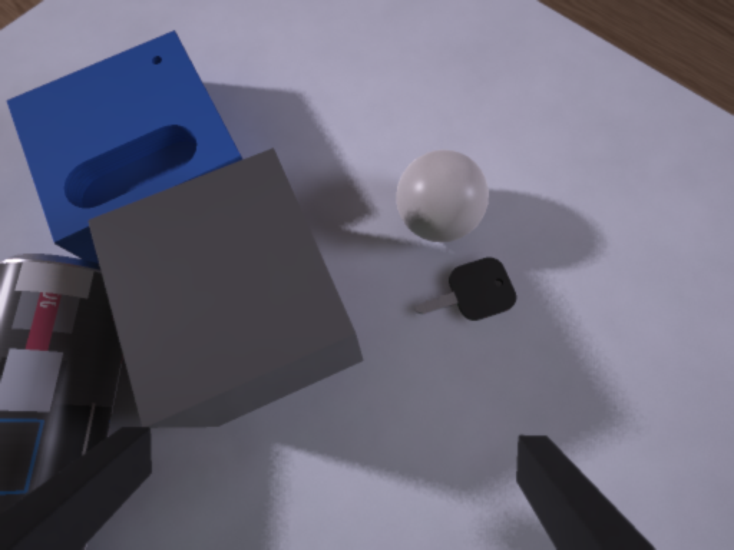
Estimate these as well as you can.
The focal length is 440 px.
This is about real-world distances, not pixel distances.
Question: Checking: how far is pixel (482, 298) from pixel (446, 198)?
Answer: 54 millimeters

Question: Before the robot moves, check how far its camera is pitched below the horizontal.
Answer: 71 deg

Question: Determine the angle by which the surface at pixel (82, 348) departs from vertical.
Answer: 32 deg

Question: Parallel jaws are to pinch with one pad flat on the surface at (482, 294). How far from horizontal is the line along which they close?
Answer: 90 deg

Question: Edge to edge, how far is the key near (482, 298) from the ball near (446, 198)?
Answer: 13 millimeters

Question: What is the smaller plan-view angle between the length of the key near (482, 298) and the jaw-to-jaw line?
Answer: 19 deg

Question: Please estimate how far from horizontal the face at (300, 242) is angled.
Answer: 0 deg

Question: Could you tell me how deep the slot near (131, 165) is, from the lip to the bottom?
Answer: 13 millimeters

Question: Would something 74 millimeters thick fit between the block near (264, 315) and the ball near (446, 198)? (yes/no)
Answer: No

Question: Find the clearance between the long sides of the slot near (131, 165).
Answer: 25 millimeters

